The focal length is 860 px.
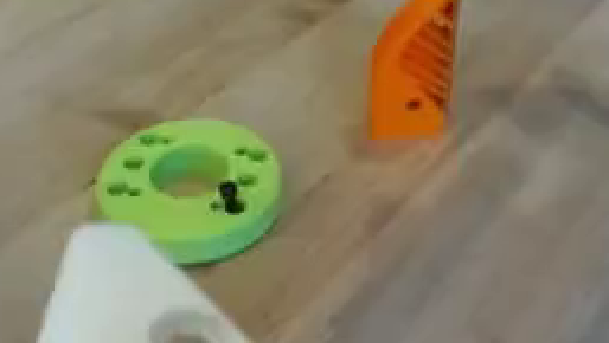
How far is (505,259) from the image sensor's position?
0.399 metres

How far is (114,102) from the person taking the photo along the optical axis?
494mm

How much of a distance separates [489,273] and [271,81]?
18.5 centimetres

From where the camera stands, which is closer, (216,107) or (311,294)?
(311,294)

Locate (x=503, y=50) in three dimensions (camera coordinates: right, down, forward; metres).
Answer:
(0.123, -0.075, 0.531)

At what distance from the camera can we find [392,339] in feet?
1.195

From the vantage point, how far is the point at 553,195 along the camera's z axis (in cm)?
43.1

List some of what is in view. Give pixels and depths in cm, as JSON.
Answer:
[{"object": "small dark screw", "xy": [231, 188], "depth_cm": 39.9}]

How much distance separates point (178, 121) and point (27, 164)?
0.083 meters

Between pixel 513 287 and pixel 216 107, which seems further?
pixel 216 107

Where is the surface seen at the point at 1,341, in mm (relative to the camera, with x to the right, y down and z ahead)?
(-127, 71, 365)

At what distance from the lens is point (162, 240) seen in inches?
15.11

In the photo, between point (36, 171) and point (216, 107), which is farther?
point (216, 107)

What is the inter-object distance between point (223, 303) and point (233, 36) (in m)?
0.221

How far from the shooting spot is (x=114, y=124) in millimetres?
478

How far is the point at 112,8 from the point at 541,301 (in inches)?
13.74

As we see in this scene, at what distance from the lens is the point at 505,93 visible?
496 mm

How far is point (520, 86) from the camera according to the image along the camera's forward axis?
0.502m
